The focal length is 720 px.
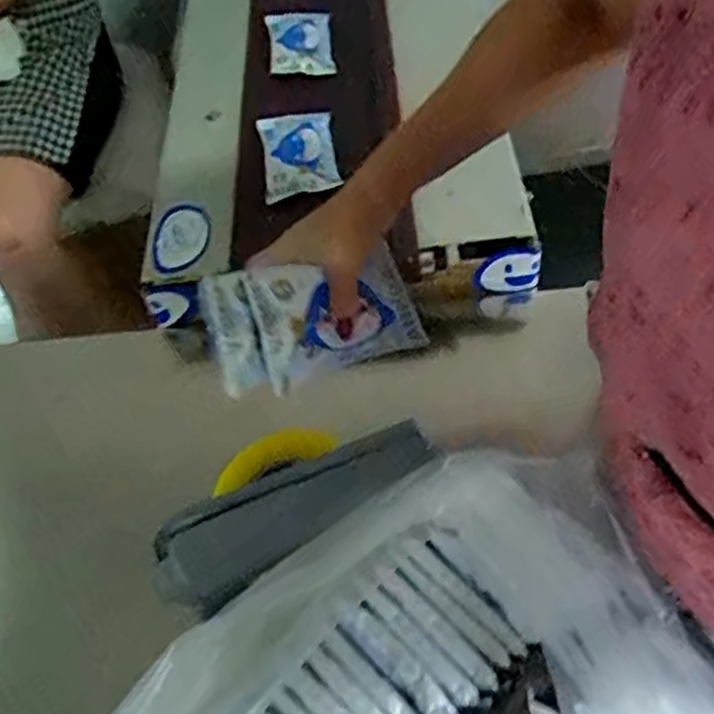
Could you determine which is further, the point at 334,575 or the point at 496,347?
the point at 496,347

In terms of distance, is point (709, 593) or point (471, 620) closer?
point (709, 593)

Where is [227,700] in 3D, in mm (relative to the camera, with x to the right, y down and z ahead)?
(-89, 237, 494)

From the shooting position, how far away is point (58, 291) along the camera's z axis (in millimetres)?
1202

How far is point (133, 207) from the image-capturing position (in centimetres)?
132.1

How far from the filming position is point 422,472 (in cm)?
56.8

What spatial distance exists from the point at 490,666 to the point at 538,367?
1.375ft

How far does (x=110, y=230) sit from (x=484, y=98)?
36.90 inches

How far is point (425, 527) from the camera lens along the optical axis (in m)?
0.543

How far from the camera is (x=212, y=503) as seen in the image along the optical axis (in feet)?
1.992

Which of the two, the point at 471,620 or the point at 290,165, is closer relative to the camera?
the point at 471,620

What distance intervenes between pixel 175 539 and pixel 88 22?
3.207 feet

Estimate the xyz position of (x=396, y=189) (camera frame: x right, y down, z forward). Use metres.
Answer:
(0.029, -0.123, 0.525)

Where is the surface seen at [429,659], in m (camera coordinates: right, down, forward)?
(0.052, 0.215, 0.511)

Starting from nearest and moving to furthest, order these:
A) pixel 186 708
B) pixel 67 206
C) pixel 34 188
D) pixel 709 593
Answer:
pixel 709 593
pixel 186 708
pixel 34 188
pixel 67 206

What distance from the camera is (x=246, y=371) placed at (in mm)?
499

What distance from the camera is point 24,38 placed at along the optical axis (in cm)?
110.6

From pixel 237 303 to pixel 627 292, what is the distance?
0.258 metres

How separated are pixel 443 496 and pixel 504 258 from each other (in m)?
0.319

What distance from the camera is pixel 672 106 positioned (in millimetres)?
300

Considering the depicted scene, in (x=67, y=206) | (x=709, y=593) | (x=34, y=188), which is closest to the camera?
(x=709, y=593)

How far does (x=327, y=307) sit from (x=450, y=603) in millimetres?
241

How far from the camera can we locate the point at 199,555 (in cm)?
58.2
